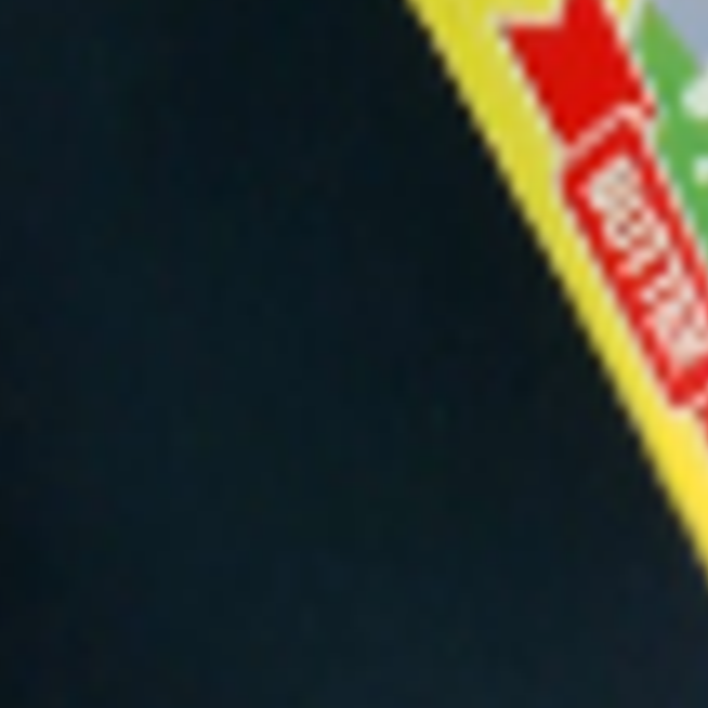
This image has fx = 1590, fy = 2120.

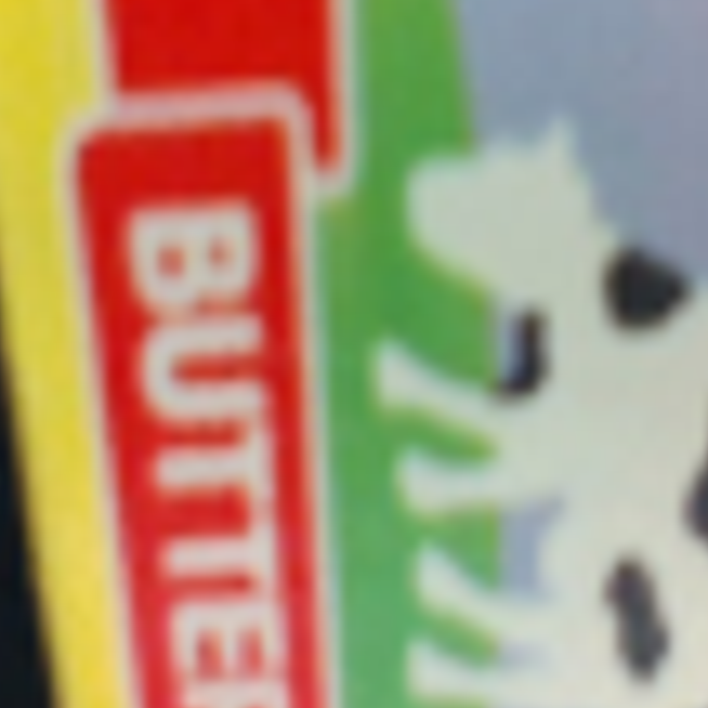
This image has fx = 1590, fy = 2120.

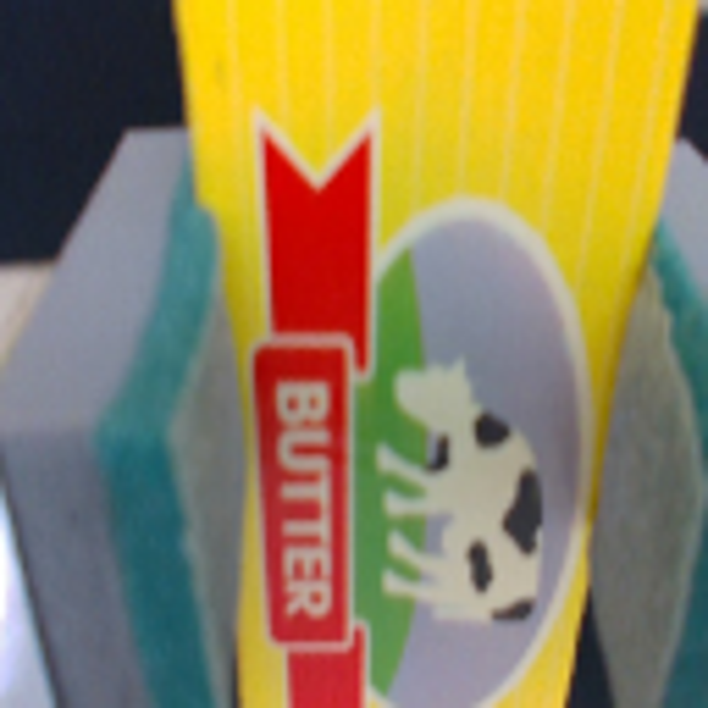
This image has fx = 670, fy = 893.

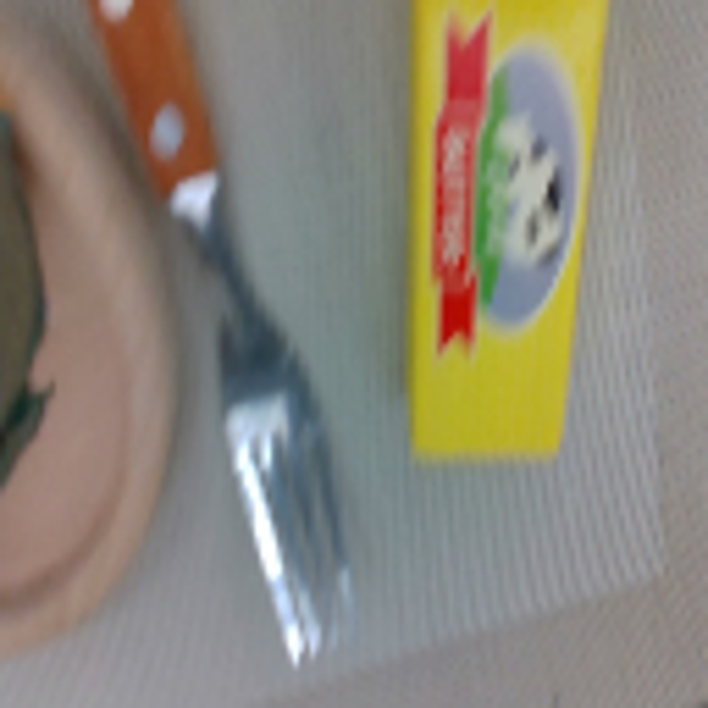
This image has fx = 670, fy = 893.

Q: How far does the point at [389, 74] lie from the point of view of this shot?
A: 17.5 cm
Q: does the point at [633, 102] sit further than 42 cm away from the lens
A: no
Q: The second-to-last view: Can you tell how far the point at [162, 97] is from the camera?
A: 14.5 cm
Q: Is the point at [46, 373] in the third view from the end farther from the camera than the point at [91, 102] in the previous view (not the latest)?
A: no
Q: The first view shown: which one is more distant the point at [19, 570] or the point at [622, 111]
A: the point at [19, 570]
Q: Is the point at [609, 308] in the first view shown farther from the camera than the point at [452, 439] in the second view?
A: yes
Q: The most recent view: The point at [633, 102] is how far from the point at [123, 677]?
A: 20.9 cm
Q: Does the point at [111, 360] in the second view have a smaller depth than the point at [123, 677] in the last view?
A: yes
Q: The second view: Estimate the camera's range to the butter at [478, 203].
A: 6.0 cm
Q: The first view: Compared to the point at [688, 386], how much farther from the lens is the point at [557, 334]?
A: 2.5 cm
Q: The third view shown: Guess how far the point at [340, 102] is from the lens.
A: 5.9 cm
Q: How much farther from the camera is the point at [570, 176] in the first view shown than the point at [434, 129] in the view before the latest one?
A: 8.7 cm
